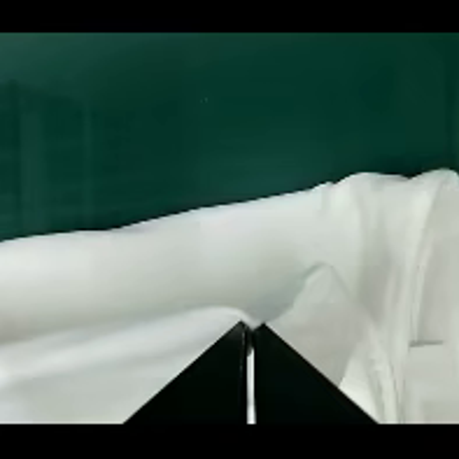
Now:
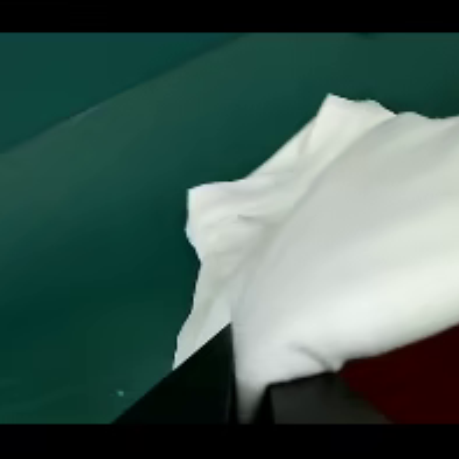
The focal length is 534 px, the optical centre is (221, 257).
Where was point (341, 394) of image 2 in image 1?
on the gripper
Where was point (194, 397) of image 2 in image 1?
on the gripper
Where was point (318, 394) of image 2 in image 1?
on the gripper
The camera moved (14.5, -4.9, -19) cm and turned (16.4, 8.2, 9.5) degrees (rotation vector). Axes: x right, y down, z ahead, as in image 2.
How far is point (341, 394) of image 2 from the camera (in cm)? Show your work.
In image 1: it moves with the camera, so can't triangulate
Depth by eye ≈ 11.6 cm
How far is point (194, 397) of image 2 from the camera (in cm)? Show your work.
In image 1: it moves with the camera, so can't triangulate
Depth by eye ≈ 11.5 cm
